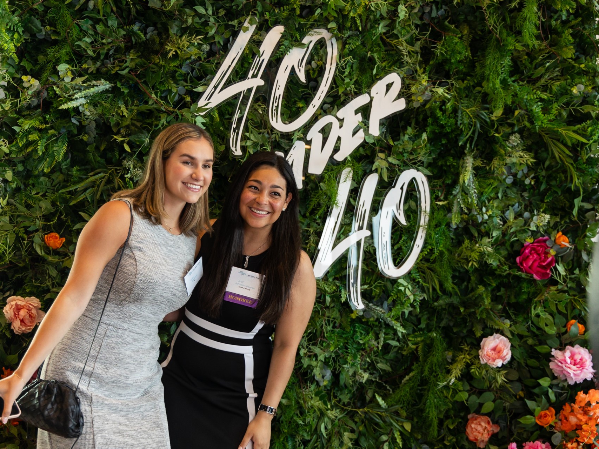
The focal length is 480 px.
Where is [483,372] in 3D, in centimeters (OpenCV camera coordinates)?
(85, 69, 223)

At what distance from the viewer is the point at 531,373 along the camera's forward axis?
7.36 feet

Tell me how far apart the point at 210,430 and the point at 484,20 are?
2.11 metres

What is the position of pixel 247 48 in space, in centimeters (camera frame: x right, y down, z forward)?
(-22, -75, 205)

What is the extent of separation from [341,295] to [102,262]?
3.53ft

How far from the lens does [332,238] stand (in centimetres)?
214

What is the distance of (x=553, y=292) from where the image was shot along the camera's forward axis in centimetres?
221

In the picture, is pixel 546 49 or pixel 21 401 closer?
pixel 21 401

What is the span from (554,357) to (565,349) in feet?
0.22

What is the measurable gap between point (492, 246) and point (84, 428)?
6.03ft

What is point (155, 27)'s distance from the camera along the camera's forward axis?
1.96 meters

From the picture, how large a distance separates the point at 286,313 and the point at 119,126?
99 centimetres

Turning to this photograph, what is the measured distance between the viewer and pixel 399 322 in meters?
2.27

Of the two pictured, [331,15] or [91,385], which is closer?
[91,385]

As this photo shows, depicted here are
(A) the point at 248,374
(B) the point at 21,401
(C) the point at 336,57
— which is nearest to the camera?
(B) the point at 21,401

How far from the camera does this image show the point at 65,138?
6.13ft

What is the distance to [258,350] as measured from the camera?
6.10 feet

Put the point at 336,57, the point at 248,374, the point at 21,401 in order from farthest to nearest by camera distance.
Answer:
1. the point at 336,57
2. the point at 248,374
3. the point at 21,401

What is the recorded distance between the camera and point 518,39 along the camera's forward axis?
221 cm

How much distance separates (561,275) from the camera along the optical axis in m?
2.25

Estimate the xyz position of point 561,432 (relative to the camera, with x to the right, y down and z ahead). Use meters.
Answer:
(1.15, 0.91, 2.13)

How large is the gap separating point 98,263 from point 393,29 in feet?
5.28

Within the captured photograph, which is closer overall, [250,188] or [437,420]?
[250,188]
